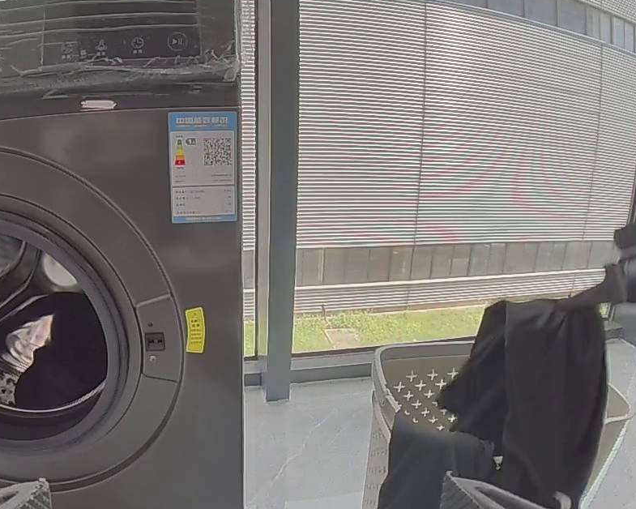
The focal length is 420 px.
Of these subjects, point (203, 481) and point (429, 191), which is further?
point (429, 191)

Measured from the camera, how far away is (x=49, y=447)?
432 mm

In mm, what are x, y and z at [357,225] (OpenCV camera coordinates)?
(105, -76, 1129)

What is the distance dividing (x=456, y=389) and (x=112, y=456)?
47.3 centimetres

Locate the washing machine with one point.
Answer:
(26, 301)

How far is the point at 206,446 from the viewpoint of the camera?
19.16 inches

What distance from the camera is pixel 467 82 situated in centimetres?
110.6

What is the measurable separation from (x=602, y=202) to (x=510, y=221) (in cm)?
43.2

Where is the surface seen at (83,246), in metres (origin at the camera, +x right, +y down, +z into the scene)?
(-0.238, -0.010, 0.391)

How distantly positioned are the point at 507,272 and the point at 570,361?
937mm

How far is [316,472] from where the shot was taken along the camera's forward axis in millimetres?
847

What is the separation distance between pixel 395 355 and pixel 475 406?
182 millimetres

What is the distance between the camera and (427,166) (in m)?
1.143

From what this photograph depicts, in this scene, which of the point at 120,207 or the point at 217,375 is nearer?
the point at 120,207

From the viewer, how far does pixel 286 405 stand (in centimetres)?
107.3

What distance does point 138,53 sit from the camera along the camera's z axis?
0.342m

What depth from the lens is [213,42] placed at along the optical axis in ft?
1.183

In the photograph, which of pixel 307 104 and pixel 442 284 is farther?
pixel 442 284
